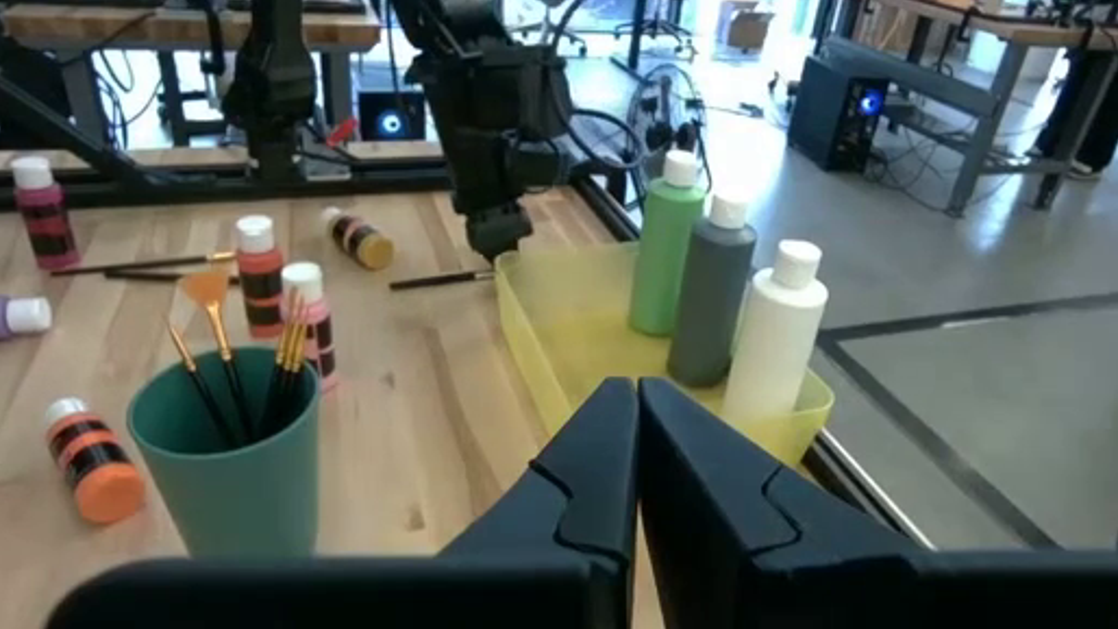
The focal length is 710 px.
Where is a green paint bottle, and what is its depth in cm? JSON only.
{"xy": [677, 196], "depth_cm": 58.2}
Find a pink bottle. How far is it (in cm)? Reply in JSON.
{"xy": [38, 190], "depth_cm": 61.6}
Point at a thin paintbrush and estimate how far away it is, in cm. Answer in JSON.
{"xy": [227, 429], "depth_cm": 37.3}
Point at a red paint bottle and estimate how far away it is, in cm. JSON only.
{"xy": [255, 244], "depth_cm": 55.2}
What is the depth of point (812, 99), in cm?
365.0
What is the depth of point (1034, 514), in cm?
165.6
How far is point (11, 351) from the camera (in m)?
0.54
